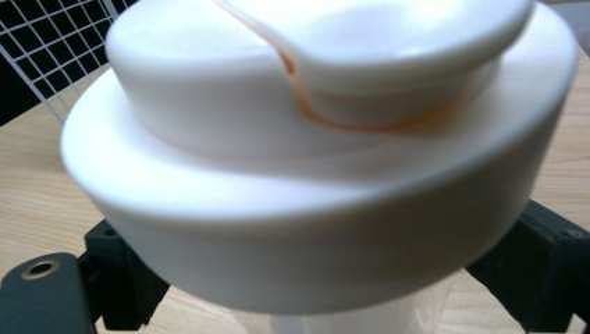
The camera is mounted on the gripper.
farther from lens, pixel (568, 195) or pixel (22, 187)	pixel (22, 187)
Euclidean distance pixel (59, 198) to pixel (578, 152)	48.3 centimeters
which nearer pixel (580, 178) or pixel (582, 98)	pixel (580, 178)
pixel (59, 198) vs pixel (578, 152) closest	pixel (578, 152)
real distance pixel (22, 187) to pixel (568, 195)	52.9 centimeters
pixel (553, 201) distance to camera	20.7 centimeters
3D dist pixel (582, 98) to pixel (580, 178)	11.4 centimeters
